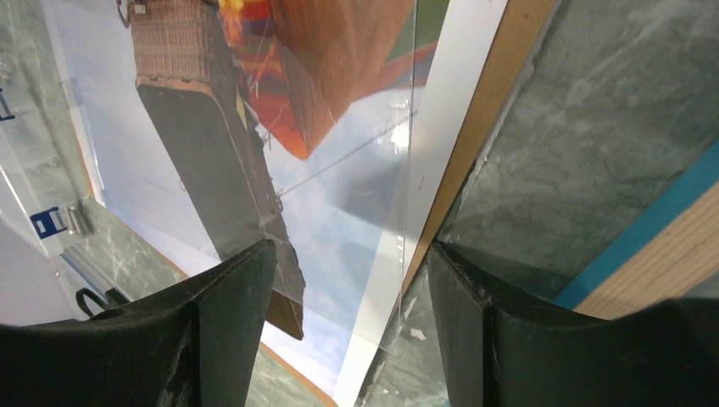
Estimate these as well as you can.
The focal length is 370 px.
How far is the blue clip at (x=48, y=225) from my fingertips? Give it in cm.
38.3 cm
